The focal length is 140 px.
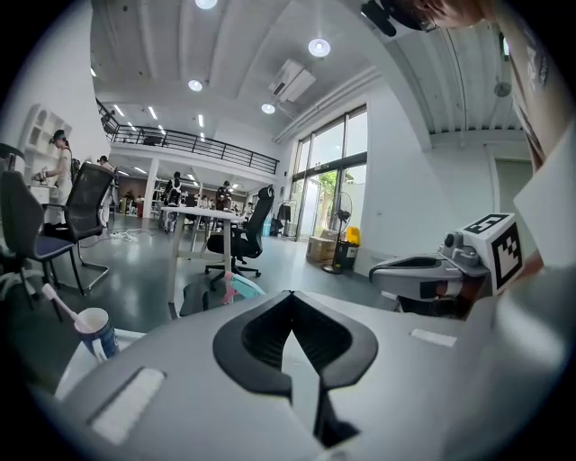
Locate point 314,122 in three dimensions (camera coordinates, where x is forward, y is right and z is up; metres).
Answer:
(4.181, 0.877, 3.842)

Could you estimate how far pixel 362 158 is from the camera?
2.908 metres

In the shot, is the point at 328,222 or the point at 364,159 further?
the point at 328,222

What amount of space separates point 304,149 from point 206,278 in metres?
5.724

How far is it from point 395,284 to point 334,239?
3.129 m

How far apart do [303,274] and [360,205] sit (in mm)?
2133

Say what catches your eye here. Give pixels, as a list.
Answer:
- bottle (241, 288)

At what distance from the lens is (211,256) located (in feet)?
3.138

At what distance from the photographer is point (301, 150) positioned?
544.3 cm

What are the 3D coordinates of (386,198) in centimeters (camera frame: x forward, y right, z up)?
(221.7, 180.2, 56.5)

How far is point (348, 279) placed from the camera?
6.676 feet

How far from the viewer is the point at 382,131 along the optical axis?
2.196m

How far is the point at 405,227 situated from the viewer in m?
1.906

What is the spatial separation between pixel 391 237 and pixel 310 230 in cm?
301.6

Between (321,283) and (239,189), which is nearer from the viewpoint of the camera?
(321,283)

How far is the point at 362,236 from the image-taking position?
2576mm

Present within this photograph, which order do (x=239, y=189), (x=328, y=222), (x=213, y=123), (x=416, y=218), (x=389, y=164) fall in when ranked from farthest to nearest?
(x=239, y=189), (x=213, y=123), (x=328, y=222), (x=389, y=164), (x=416, y=218)

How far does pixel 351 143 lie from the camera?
10.806 feet
